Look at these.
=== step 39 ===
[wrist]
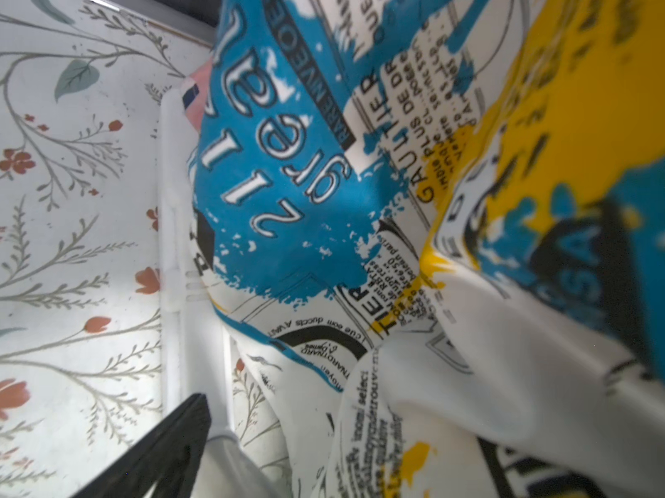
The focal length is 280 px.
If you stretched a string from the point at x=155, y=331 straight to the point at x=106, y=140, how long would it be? 11.6 centimeters
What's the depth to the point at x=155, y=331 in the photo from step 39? 17.4 centimeters
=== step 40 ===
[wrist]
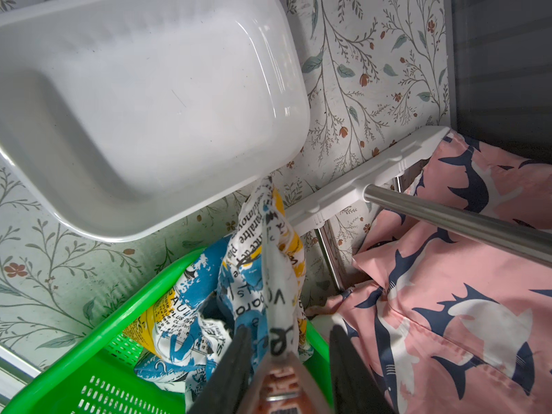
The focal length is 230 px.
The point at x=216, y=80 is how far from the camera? 26.0 centimeters
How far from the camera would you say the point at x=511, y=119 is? 37.4 centimeters
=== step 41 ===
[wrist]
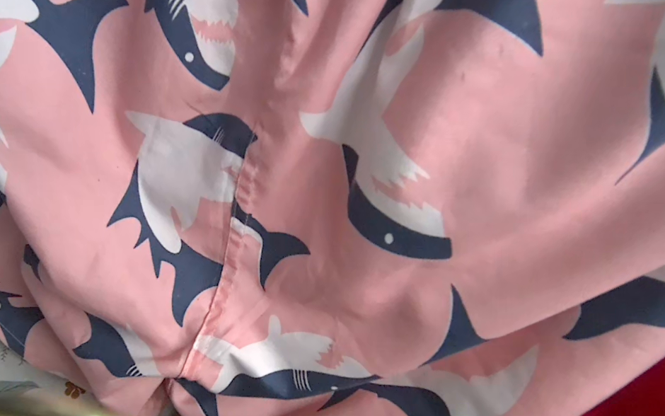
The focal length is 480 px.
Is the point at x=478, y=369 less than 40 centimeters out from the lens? yes
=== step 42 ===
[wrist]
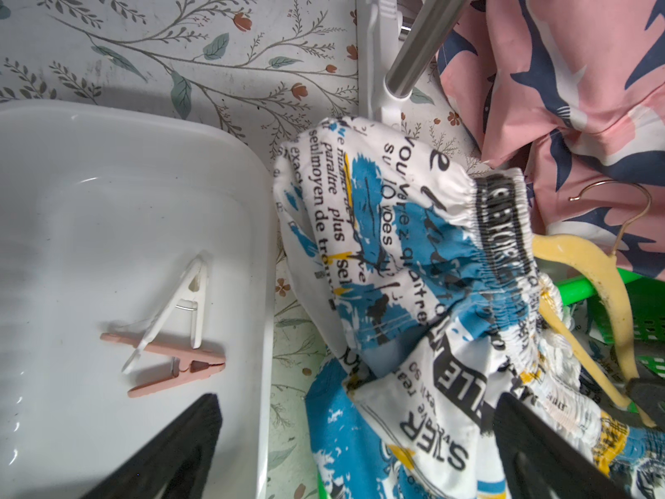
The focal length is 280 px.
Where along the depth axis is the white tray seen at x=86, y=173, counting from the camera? 20.8 centimeters
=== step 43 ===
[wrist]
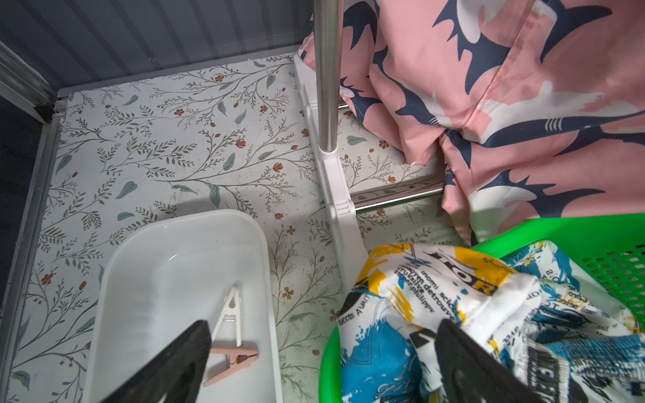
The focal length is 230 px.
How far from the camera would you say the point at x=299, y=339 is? 26.4 centimeters
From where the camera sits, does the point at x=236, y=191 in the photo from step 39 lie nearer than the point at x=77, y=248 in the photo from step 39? yes
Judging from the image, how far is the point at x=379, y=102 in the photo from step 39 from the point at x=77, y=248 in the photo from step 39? 17.8 centimeters
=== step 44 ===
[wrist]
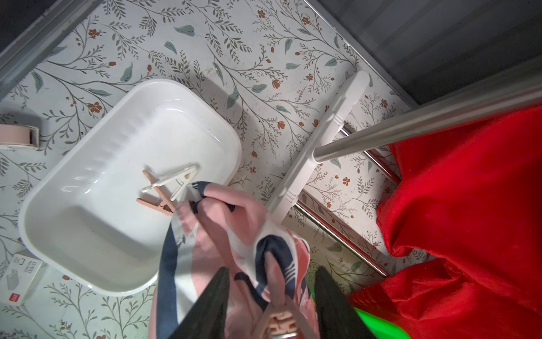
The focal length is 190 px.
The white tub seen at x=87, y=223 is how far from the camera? 26.6 centimeters
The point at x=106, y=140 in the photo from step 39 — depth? 18.3 centimeters
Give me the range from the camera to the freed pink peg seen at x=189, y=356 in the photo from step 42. 20.3 centimeters
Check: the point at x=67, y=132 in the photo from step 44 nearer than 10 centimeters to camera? no
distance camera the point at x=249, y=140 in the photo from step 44 34.0 centimeters
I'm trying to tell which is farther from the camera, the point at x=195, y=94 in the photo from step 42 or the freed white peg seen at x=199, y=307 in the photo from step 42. the point at x=195, y=94 in the photo from step 42
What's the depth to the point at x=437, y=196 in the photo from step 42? 14.5 centimeters
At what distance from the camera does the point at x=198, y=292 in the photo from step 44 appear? 12.6 centimeters
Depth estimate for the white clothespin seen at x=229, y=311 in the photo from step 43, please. 25.9 centimeters
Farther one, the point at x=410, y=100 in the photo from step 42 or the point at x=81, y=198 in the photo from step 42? the point at x=410, y=100 in the photo from step 42
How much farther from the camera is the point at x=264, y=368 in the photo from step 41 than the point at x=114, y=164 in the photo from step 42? 5.8 centimeters
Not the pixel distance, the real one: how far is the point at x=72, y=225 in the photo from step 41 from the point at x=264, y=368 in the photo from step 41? 13.2 centimeters
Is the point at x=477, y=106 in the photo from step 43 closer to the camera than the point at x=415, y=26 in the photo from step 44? yes
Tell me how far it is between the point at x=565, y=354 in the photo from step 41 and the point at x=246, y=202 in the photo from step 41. 15.8 centimeters
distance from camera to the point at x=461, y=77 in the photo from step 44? 38.1 centimeters
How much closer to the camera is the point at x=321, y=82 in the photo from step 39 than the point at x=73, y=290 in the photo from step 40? 17.9 centimeters
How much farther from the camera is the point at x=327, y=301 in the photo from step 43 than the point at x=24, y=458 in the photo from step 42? 9.3 centimeters
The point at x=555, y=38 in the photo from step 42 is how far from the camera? 18.3 centimeters
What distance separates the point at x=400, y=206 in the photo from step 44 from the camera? 32.2 centimeters
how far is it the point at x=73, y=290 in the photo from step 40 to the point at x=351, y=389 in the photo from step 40 32.4 centimeters
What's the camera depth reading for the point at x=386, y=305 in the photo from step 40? 32.5 centimeters
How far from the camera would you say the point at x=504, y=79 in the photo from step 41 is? 17.8 centimeters
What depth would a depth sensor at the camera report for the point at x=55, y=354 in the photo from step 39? 14.8 centimeters
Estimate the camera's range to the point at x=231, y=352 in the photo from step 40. 7.9 centimeters
